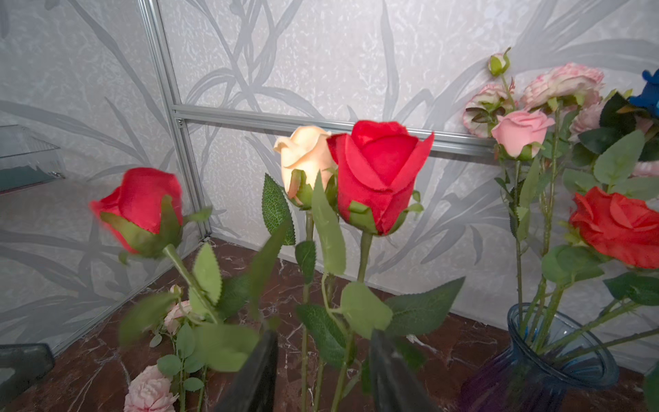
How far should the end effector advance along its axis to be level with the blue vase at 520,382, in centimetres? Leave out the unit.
11
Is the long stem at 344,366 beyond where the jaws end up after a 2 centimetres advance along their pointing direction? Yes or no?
Yes.
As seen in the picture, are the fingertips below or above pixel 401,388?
Above.
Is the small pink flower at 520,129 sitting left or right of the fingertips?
right
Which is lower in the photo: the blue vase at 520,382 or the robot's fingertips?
The blue vase at 520,382.
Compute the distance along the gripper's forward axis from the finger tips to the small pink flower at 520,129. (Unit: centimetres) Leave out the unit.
23
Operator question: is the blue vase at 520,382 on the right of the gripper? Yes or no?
Yes.
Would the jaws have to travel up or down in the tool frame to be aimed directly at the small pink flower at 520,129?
up
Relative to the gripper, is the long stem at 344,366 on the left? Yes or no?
No.
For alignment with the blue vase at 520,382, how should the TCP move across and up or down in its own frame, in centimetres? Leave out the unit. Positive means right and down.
(27, 25)
